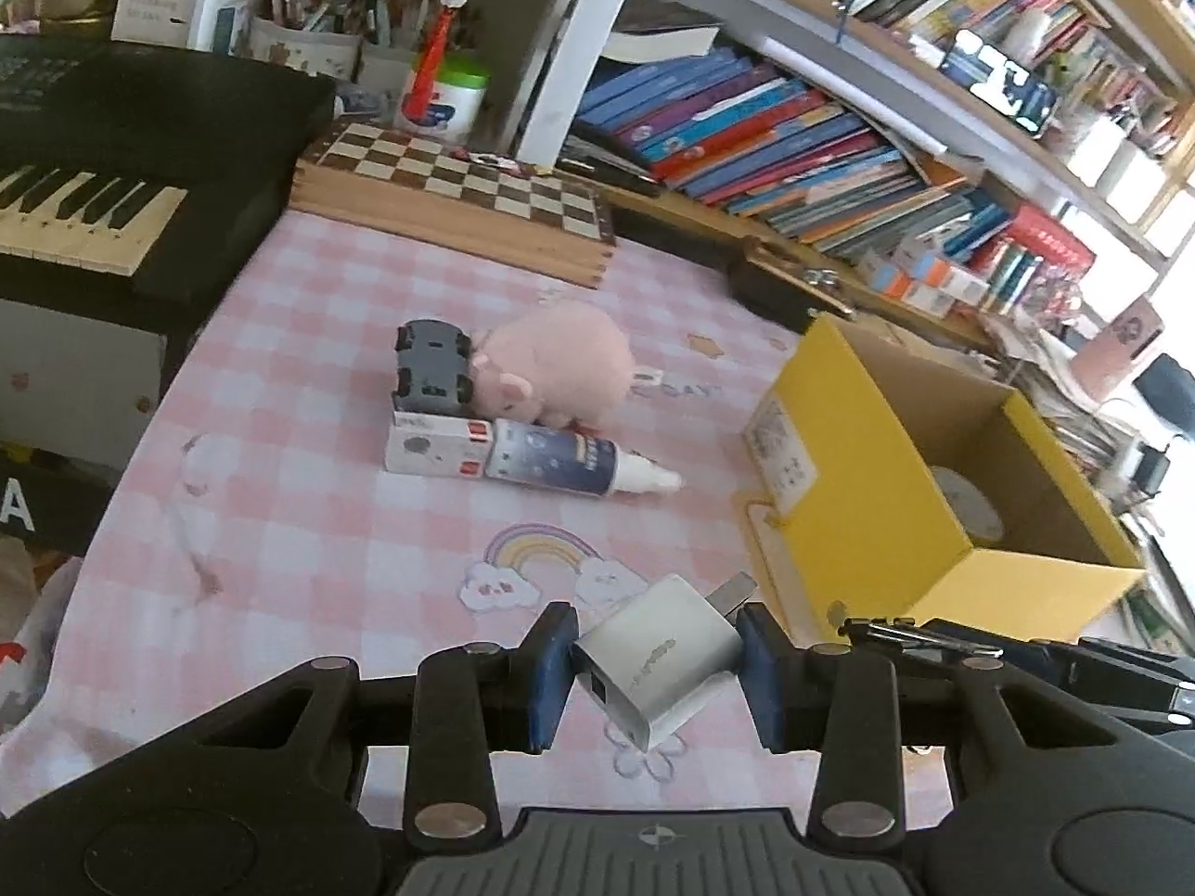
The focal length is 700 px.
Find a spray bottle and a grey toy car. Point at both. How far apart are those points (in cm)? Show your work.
Spray bottle: pixel (577, 465), depth ≈ 38.5 cm
Grey toy car: pixel (433, 372), depth ≈ 37.1 cm
Offset across the image ≈ 9.5 cm
Depth offset = 38.5 − 37.1 = 1.4 cm
Distance = √(offset across the image² + depth offset²) = √(9.5² + 1.4²) = 9.6 cm
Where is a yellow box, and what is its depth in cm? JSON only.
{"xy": [874, 479], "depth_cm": 39.2}
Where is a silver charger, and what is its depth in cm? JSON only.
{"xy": [658, 664], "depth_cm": 13.1}
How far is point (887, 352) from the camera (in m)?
0.499
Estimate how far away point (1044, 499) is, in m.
0.513
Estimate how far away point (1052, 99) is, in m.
0.675
